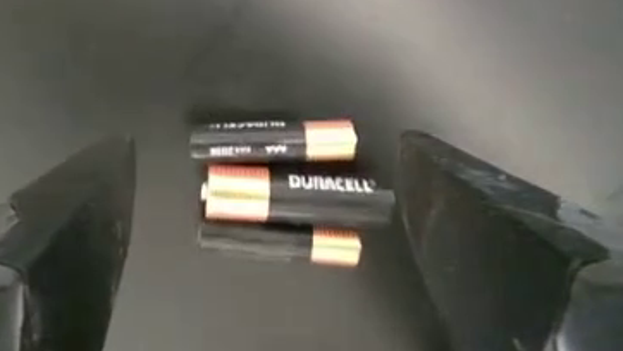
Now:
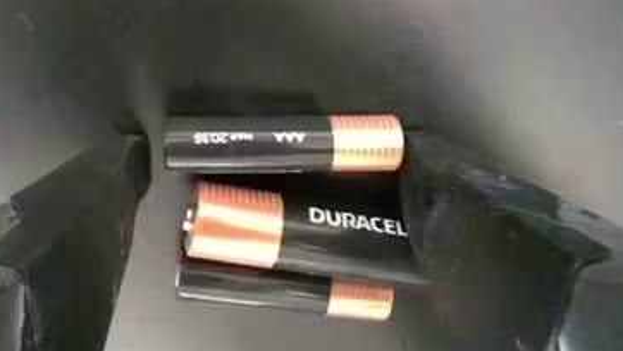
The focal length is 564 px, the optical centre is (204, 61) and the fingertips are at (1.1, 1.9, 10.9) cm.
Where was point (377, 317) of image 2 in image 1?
[351, 261]
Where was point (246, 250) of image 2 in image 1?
[247, 209]
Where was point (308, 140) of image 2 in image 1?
[288, 137]
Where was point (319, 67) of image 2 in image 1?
[293, 86]
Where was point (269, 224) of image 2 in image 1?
[261, 190]
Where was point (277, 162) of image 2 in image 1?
[267, 153]
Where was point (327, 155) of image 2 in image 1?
[302, 148]
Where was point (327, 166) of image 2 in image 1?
[303, 155]
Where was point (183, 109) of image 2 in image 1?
[197, 119]
